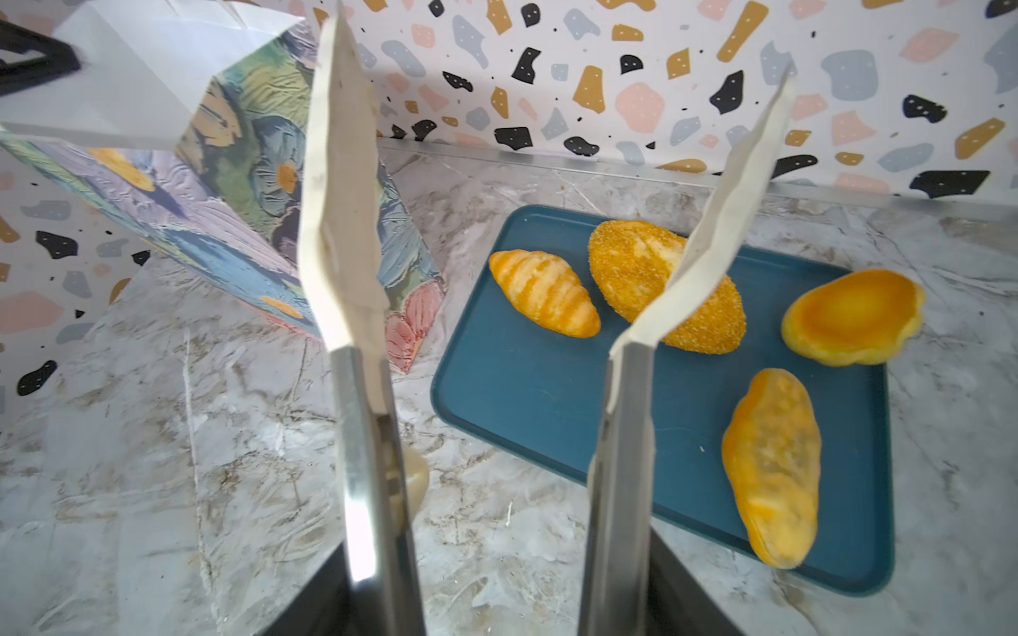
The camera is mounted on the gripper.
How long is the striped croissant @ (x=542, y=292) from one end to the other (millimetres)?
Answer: 107 millimetres.
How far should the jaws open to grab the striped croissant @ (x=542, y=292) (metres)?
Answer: 0.065 metres.
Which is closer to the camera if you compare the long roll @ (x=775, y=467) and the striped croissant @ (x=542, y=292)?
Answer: The long roll.
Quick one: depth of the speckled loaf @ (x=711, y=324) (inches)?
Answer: 12.4 inches.
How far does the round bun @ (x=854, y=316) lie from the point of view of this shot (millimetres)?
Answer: 290 millimetres.
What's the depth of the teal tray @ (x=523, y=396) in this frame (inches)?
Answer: 13.8 inches.
